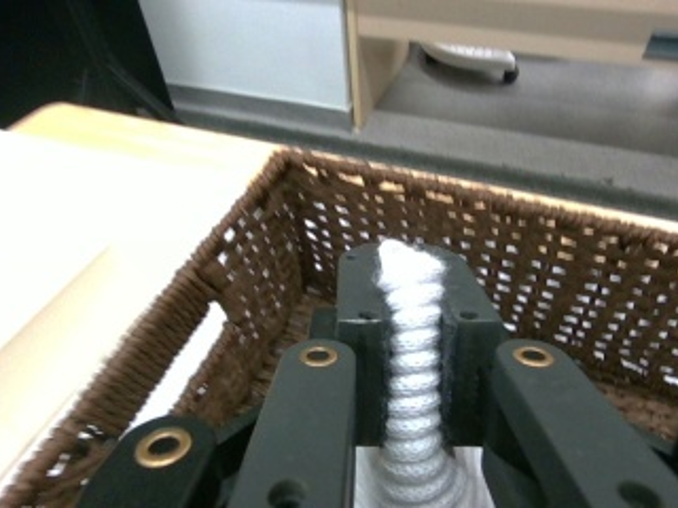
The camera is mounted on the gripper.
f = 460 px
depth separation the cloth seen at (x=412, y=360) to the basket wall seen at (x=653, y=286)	138 mm
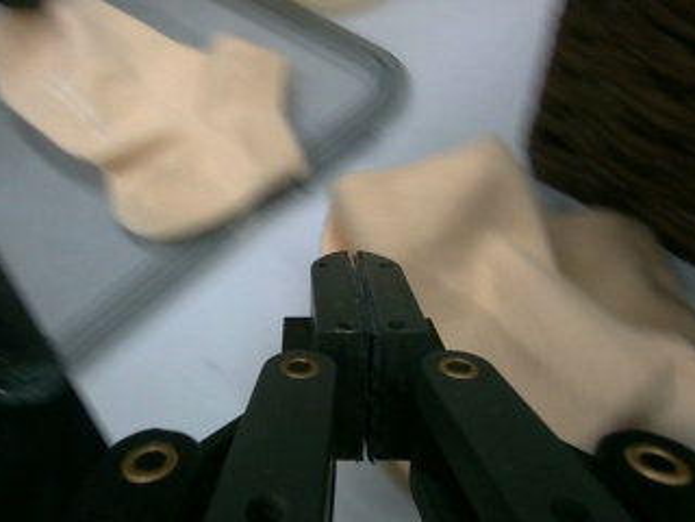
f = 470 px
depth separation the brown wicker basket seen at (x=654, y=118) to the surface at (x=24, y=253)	48 mm
